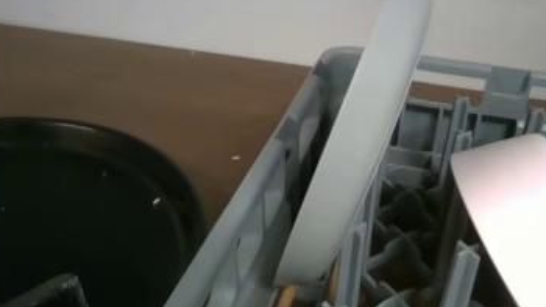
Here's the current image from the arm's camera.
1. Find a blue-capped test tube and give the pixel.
no blue-capped test tube visible
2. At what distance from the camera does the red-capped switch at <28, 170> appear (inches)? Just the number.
red-capped switch not found
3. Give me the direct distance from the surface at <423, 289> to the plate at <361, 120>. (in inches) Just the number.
5.9
